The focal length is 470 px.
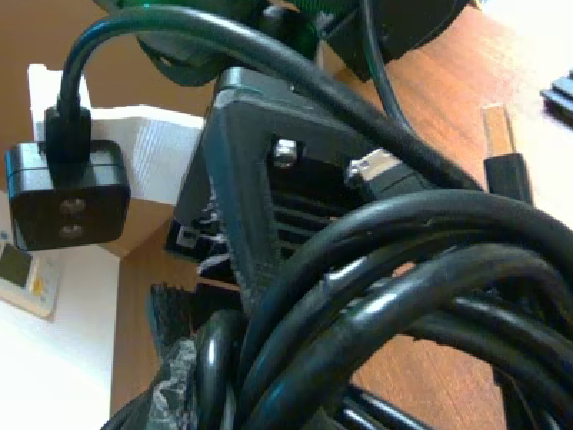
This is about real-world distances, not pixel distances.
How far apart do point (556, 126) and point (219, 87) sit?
1.621ft

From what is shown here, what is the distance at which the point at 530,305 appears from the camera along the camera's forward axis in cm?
8.9

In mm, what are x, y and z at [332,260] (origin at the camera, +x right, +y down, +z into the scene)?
(8, 8, 82)

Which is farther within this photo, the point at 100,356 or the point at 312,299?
the point at 100,356

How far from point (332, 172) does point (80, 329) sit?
30.46 inches

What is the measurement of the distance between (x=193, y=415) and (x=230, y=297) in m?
0.16

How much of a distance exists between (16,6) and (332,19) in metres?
0.66

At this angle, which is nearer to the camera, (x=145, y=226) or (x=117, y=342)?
(x=117, y=342)

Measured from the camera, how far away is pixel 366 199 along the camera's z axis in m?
0.14

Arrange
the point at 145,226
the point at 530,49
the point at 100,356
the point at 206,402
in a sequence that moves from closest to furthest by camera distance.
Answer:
the point at 206,402 → the point at 530,49 → the point at 100,356 → the point at 145,226

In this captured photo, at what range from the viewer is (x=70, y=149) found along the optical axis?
15.5 centimetres

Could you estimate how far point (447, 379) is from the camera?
443 mm

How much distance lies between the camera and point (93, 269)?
2.951 feet

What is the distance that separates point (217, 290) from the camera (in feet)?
0.73

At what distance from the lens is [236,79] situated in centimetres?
13.0

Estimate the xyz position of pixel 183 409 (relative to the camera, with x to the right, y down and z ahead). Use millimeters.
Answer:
(-15, 28, 65)

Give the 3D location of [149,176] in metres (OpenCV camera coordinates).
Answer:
(-0.055, -0.015, 0.180)

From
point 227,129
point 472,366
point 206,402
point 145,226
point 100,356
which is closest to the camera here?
point 206,402

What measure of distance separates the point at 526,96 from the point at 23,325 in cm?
76.5

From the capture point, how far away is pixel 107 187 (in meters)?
0.16

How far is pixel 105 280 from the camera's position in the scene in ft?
2.96

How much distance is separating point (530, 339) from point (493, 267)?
1.6cm

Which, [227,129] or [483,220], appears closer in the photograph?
[483,220]
